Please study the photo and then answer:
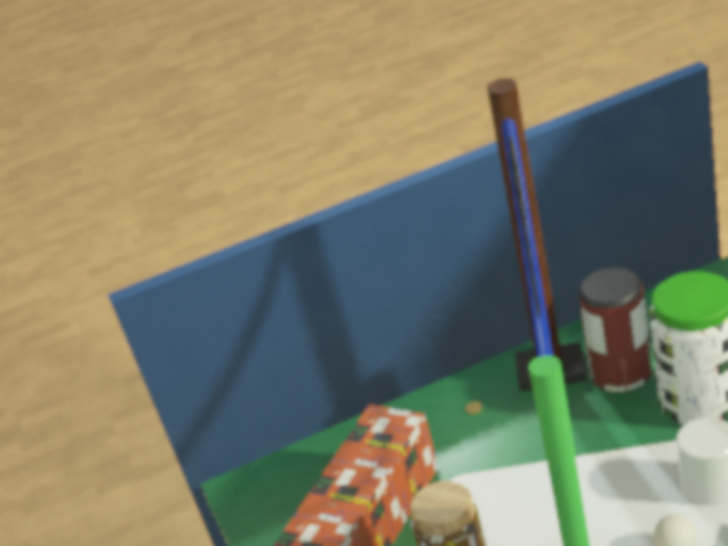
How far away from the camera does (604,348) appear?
1.433m

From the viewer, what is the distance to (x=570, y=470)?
111.8 cm

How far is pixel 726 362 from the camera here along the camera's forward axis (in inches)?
53.10

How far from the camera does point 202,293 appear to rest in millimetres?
1536

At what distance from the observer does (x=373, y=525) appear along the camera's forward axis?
1321 millimetres

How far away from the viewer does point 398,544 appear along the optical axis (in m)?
1.358

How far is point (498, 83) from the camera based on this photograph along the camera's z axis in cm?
132.5

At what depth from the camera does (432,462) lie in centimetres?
142.2
